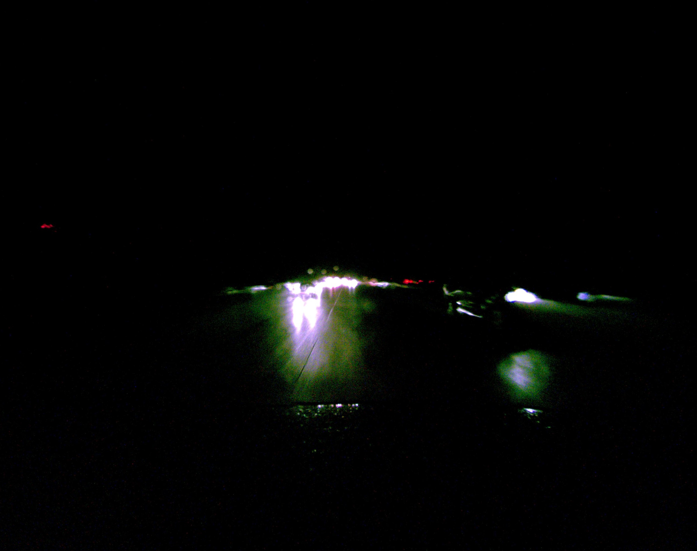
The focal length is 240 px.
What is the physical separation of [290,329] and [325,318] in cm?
224

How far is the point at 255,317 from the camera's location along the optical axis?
476 inches

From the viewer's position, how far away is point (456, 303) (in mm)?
9256

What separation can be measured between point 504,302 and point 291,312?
32.6ft

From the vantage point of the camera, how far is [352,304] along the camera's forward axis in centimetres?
1675

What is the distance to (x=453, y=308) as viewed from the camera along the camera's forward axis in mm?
9551

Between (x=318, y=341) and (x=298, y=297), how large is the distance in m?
24.6

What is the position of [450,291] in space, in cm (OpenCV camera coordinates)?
(403, 54, 980)

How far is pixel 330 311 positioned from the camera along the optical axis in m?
13.3

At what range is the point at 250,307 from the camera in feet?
54.6

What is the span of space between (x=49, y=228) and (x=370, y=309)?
2335 cm

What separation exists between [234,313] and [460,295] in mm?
11657

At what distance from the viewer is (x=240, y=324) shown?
10128mm

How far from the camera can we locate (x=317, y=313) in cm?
1282

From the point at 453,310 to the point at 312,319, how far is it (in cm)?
586

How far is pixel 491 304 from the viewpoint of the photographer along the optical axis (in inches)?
338

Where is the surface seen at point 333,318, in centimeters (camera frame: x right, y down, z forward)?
(-69, 176, 1056)

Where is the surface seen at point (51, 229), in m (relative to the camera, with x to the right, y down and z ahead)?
(-20.14, -3.30, 16.54)
